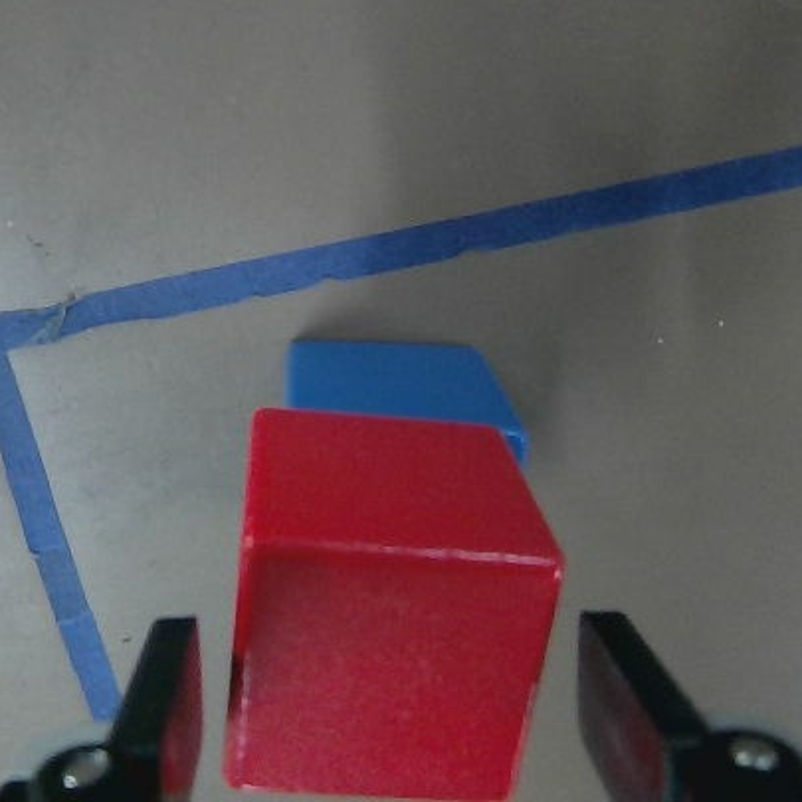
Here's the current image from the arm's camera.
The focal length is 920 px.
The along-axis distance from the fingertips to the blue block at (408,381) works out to 54 mm.
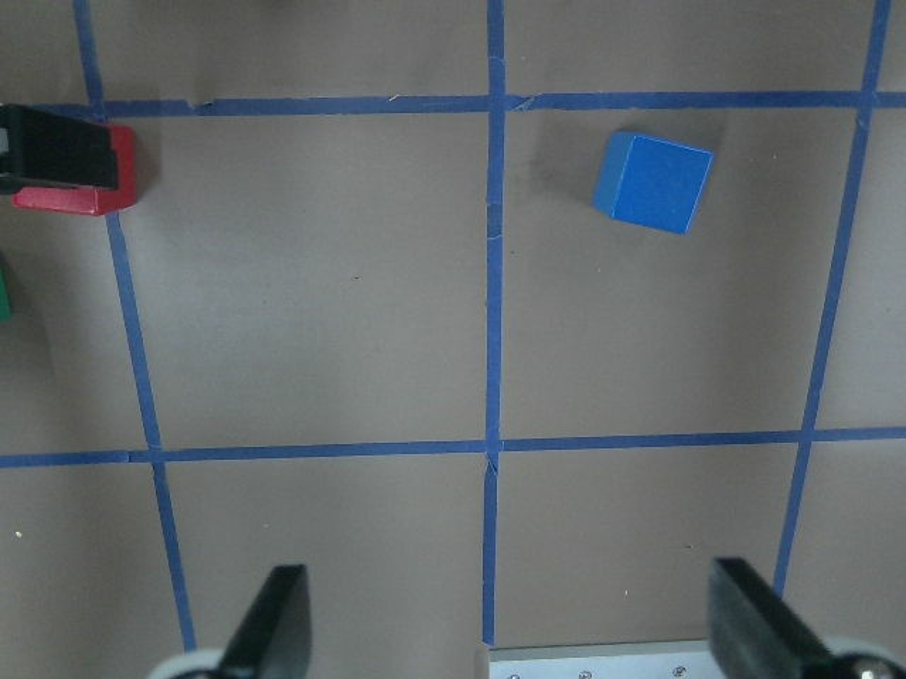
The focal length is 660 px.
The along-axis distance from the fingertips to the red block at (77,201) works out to 224 mm.
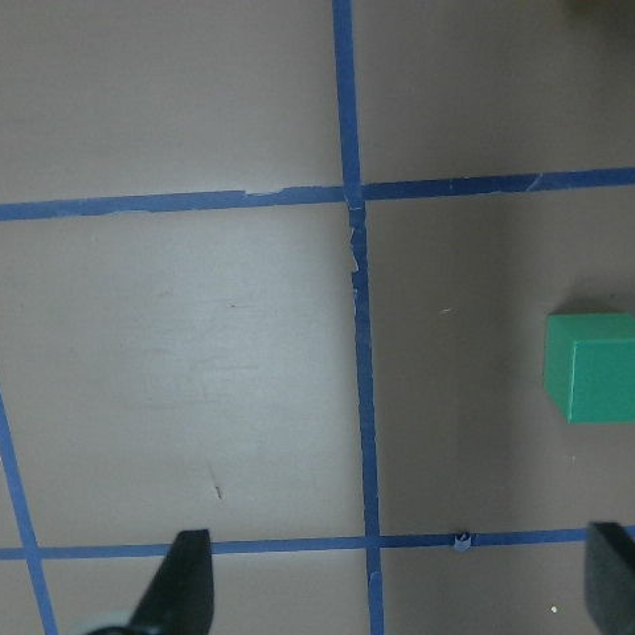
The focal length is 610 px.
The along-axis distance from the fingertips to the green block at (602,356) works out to 173 mm.
